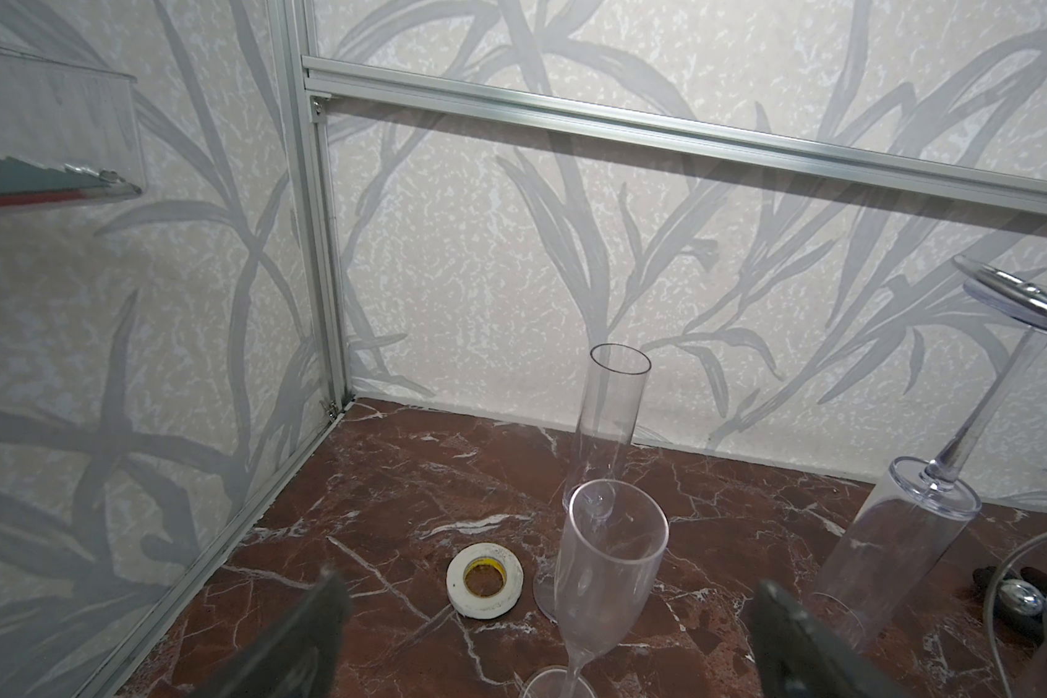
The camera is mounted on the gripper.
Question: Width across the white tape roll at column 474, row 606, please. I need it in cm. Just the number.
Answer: 7.3

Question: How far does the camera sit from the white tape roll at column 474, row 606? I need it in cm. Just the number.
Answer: 37.8

